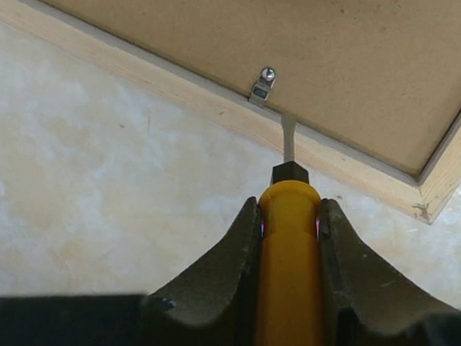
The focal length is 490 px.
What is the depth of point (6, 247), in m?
0.32
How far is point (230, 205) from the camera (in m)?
0.28
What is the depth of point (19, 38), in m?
0.25
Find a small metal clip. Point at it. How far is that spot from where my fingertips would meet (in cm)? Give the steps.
Where the fingertips would meet: pixel (294, 212), depth: about 14.9 cm
Small metal clip: pixel (267, 75), depth: about 23.2 cm
Ahead = object depth - fingertip depth = 23.2 - 14.9 = 8.3 cm
Right of the fingertips: about -1.3 cm
Down from the fingertips: about -5.4 cm
Straight-line distance = sqrt(ahead^2 + right^2 + down^2) = sqrt(8.3^2 + (-1.3)^2 + (-5.4)^2) = 10.0 cm
